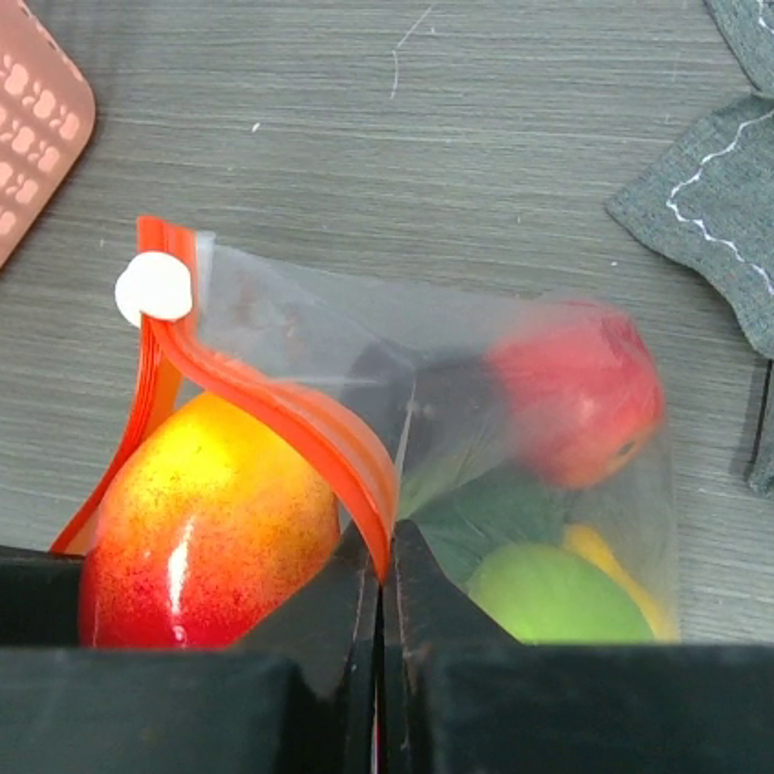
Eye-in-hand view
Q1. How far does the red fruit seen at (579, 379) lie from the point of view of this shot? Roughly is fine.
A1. 355 millimeters.

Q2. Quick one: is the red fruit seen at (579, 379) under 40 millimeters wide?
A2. No.

